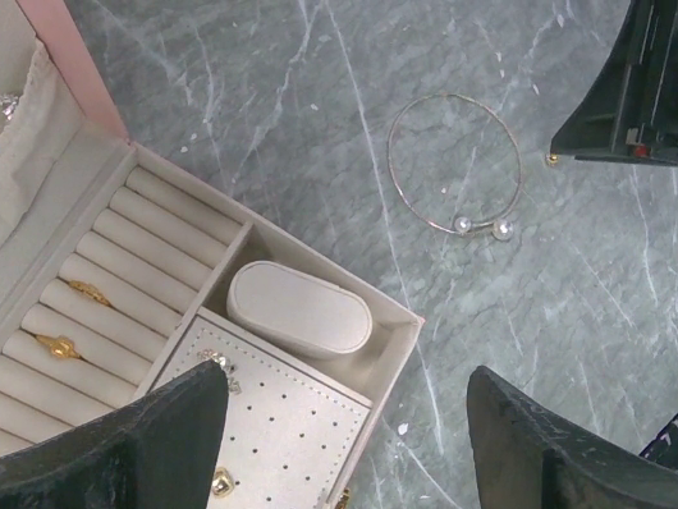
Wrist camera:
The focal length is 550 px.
fingers to the box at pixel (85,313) forward along the gripper's pointing direction (centimetres):
7.6
sideways offset of the box from fingertips (centimetres):
left: 12.5
